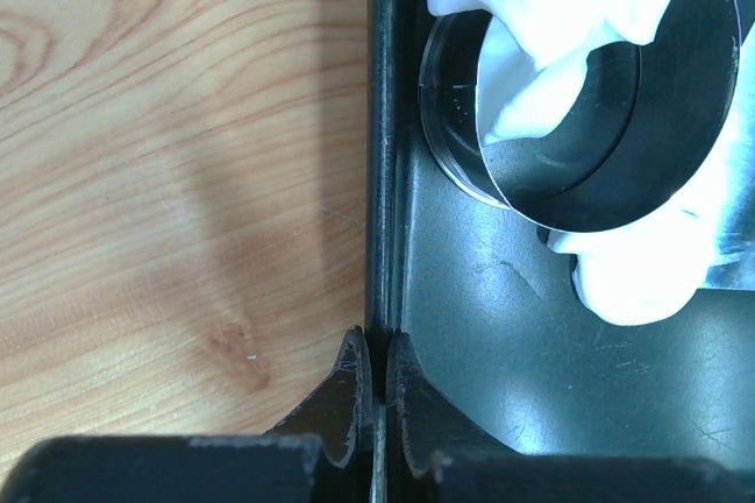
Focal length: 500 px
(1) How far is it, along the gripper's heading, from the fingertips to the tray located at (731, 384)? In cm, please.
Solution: Roughly 1.4 cm ahead of the tips.
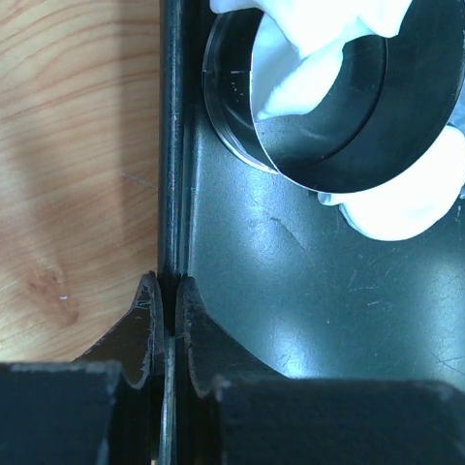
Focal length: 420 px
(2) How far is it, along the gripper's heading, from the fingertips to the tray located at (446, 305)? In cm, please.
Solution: Roughly 1.7 cm ahead of the tips.
